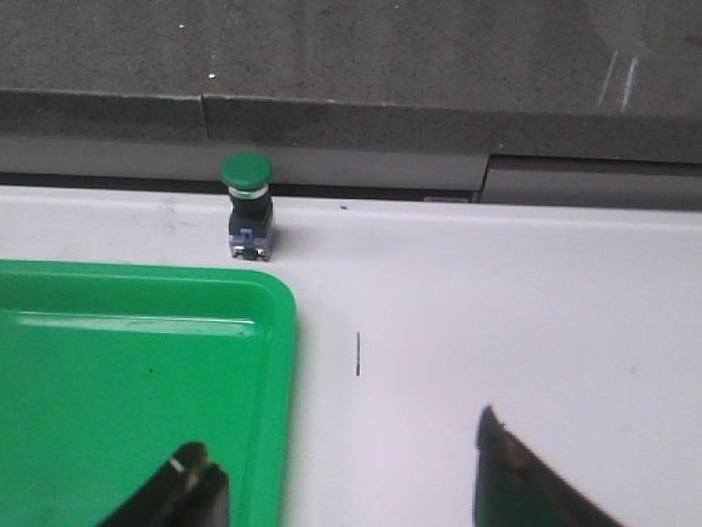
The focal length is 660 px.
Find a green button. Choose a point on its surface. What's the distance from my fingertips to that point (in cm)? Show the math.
Where the fingertips would meet: pixel (351, 486), depth ≈ 11.7 cm
Green button: pixel (248, 173), depth ≈ 46.4 cm
Forward = object depth − fingertip depth = 46.4 − 11.7 = 34.7 cm
Right of the fingertips ≈ -6.4 cm
Down from the fingertips ≈ -12.5 cm
Total distance = √(forward² + right² + down²) = √(34.7² + (-6.4)² + (-12.5)²) = 37.4 cm
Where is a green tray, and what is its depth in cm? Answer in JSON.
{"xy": [63, 375], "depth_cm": 43.1}
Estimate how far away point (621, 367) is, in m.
0.451
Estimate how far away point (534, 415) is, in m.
0.423
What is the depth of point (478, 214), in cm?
55.5
